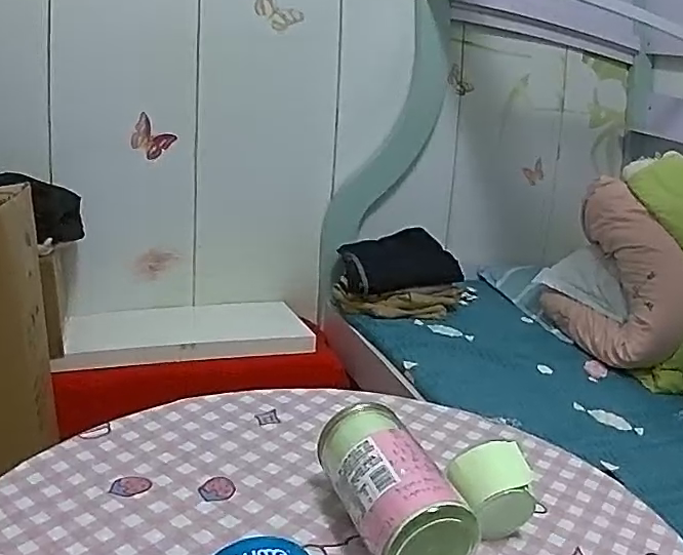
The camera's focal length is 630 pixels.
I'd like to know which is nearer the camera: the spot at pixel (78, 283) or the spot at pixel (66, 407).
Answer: The spot at pixel (66, 407)
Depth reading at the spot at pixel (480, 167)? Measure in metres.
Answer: 2.00 m
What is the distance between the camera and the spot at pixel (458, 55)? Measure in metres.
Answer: 1.87 m
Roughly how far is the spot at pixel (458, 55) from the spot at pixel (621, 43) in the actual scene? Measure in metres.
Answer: 0.68 m
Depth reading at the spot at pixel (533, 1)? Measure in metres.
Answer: 1.86 m
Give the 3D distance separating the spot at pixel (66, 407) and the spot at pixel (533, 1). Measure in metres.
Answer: 1.83 m
